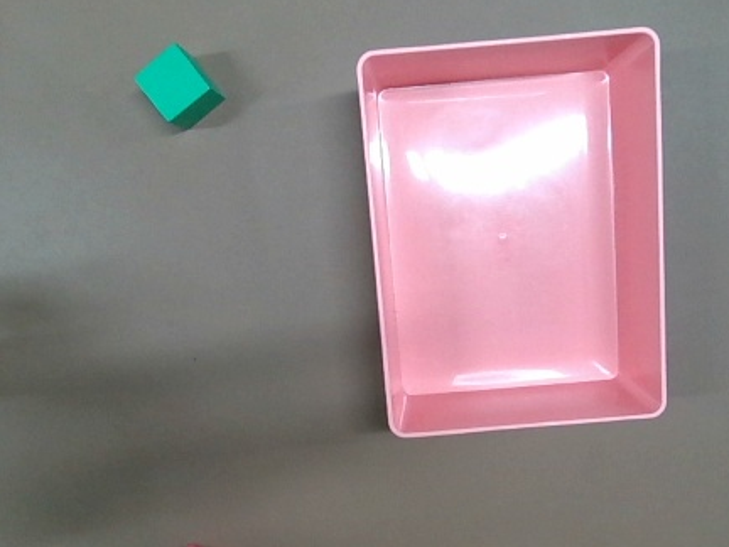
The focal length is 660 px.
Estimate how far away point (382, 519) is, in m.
0.691
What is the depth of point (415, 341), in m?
0.658
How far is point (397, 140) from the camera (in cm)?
62.1
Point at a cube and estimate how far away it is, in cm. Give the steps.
Location: (172, 81)
Endpoints: (155, 107), (201, 68)
Size in pixels = √((201 - 155)² + (107 - 68)²) = 60 px
Physical size ≈ 5.4 cm
Depth = focal length × physical size / size in pixels = 660 × 5.4 / 60 = 59.4 cm
